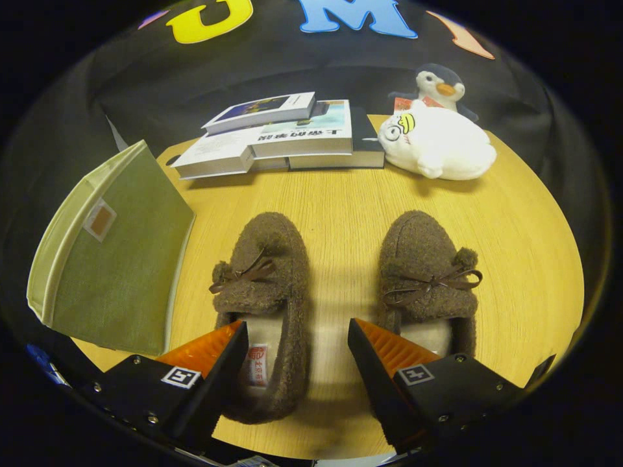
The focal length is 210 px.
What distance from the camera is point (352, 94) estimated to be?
522 mm

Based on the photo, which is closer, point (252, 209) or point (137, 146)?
point (137, 146)

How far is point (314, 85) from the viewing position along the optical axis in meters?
0.51

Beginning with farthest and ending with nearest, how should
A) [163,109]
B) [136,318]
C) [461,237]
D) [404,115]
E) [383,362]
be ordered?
[163,109]
[404,115]
[461,237]
[136,318]
[383,362]

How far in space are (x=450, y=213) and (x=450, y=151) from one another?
0.335 ft

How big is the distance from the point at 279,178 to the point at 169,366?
0.34m

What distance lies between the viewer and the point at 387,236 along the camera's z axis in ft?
0.64

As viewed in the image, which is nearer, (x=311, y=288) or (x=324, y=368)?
(x=324, y=368)

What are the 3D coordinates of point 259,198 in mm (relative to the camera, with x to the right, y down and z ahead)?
(-83, -66, 333)

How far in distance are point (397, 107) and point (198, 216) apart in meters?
0.45

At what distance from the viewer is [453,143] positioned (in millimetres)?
227

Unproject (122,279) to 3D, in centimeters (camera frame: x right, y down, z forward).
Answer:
(-20.4, 5.5, 15.8)

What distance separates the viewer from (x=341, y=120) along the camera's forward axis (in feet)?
1.08

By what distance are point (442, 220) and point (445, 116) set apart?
7.62 inches

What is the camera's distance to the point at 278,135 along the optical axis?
1.033 ft

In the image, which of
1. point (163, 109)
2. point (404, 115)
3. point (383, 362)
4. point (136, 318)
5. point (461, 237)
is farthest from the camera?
point (163, 109)

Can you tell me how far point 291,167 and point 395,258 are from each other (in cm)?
26.8

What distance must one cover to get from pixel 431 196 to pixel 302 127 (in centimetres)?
24.6

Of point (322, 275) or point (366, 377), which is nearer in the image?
point (366, 377)

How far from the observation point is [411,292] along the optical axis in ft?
0.45

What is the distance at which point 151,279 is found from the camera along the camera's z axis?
0.20 meters

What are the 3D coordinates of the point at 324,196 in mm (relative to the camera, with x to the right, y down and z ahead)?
(19, -64, 312)

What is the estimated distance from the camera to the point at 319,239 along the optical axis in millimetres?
264
